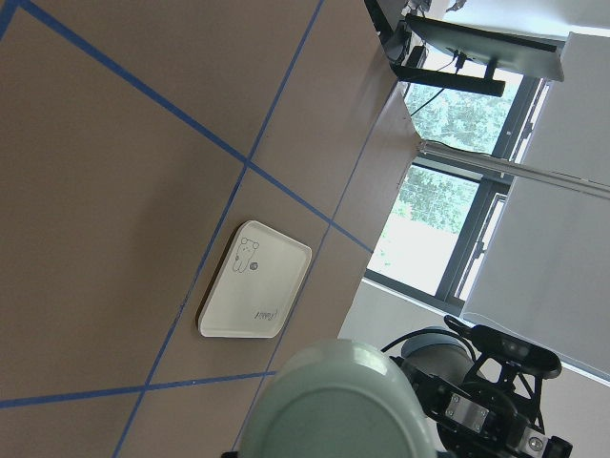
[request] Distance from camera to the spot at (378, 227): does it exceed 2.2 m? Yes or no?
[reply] no
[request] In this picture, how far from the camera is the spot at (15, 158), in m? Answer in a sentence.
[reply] The distance from the camera to the spot at (15, 158) is 0.43 m.
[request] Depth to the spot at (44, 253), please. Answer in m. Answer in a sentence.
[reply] The depth at the spot at (44, 253) is 0.48 m.
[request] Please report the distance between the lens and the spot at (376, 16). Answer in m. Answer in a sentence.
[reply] Looking through the camera, the spot at (376, 16) is about 1.03 m away.
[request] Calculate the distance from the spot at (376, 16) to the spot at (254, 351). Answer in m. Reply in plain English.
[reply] Straight-line distance, the spot at (376, 16) to the spot at (254, 351): 0.82 m.
